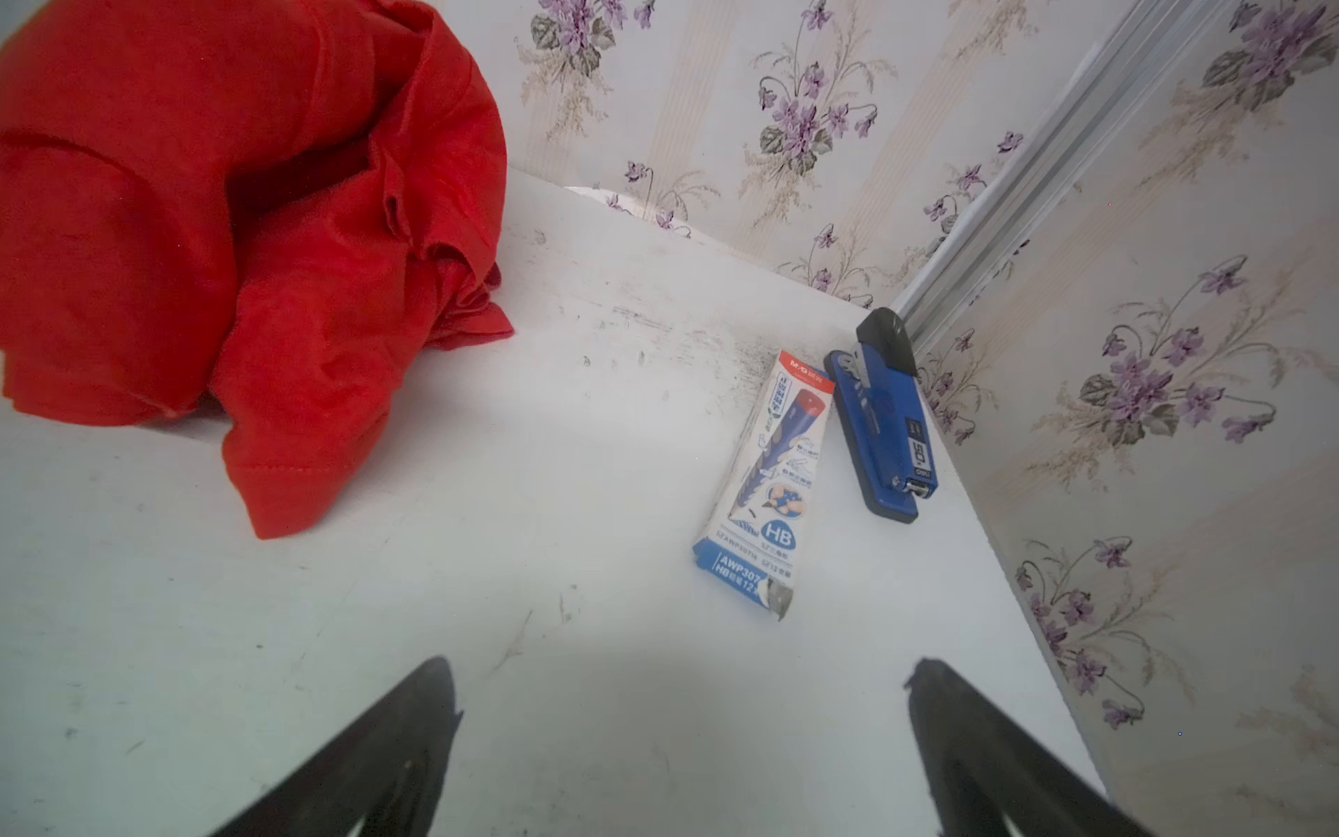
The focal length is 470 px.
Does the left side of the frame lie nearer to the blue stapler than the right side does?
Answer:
no
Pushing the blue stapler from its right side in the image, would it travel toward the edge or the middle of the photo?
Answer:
the middle
